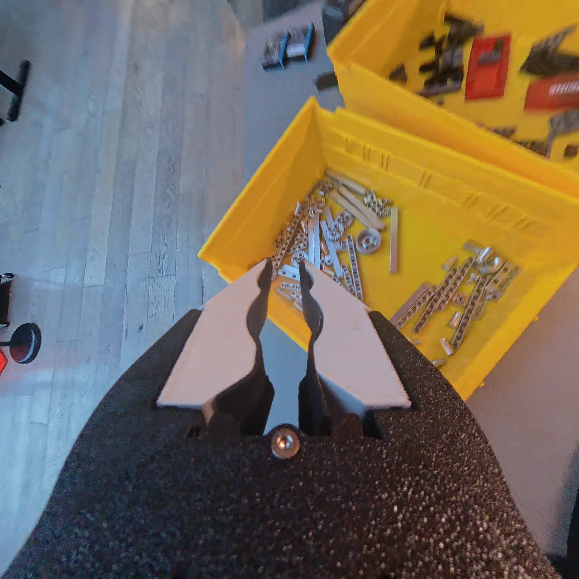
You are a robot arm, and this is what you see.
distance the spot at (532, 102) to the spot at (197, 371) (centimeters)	43
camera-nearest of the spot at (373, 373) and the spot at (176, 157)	spot at (373, 373)
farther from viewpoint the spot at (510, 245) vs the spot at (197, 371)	spot at (510, 245)
